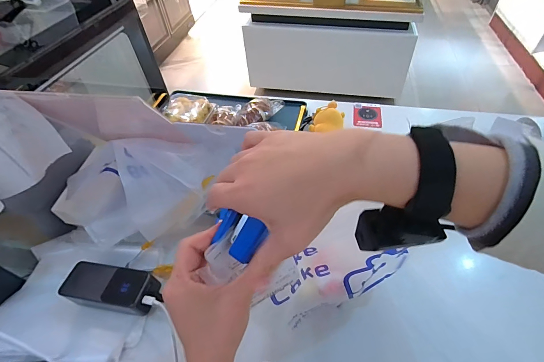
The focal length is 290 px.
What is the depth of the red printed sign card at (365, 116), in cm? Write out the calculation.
Opposite edges: (353, 116), (381, 116)
Physical size: about 7.9 cm
Size in the image = 381 - 353 = 28 px
Depth = focal length * physical size / size in the image = 290 * 7.9 / 28 = 81.8 cm
